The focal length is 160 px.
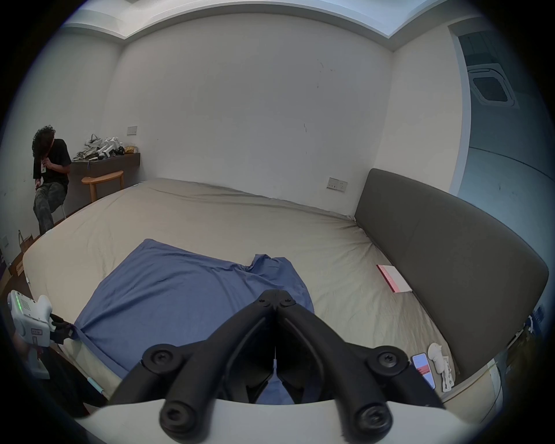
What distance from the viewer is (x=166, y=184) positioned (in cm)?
118.7

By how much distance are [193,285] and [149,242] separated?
1.043ft

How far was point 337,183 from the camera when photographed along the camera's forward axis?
1.350 meters

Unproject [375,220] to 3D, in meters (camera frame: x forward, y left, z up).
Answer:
(1.071, -0.718, 0.010)

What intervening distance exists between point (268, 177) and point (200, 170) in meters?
0.632

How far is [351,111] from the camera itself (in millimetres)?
1079

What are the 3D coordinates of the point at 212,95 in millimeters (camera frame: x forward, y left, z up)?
(1045, 557, 1079)

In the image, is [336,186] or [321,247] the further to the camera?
[336,186]

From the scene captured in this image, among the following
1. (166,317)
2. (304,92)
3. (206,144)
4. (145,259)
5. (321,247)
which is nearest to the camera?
(166,317)

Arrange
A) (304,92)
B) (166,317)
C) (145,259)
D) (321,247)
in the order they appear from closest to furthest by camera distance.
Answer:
1. (166,317)
2. (145,259)
3. (321,247)
4. (304,92)

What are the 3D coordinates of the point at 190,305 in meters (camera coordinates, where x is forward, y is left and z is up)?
(0.385, 0.249, -0.235)

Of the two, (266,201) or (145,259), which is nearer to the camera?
(145,259)

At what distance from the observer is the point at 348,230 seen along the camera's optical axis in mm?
1145

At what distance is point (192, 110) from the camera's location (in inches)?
43.07

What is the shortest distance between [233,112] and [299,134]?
0.574m

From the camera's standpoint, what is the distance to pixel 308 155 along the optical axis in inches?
49.62

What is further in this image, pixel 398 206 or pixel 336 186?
pixel 336 186

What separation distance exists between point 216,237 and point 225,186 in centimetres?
78.9

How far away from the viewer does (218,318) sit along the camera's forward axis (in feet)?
1.236

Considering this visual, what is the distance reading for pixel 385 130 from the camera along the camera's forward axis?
107.7 centimetres

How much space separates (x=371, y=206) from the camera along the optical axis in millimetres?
1151

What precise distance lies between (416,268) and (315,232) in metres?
0.625

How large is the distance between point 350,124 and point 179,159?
1553mm
